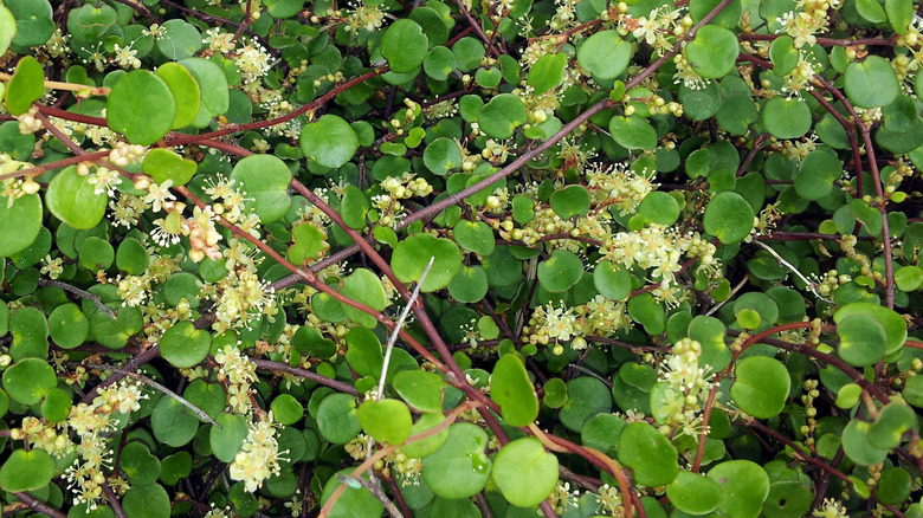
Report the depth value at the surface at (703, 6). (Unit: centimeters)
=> 17.8
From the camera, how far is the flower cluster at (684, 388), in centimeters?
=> 15.5
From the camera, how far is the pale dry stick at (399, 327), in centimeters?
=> 15.3
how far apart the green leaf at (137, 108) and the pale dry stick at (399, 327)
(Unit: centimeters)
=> 5.6
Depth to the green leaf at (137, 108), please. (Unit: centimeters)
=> 14.7
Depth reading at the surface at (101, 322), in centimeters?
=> 18.4
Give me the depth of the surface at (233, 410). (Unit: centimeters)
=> 18.0
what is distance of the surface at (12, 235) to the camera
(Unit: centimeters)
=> 15.1
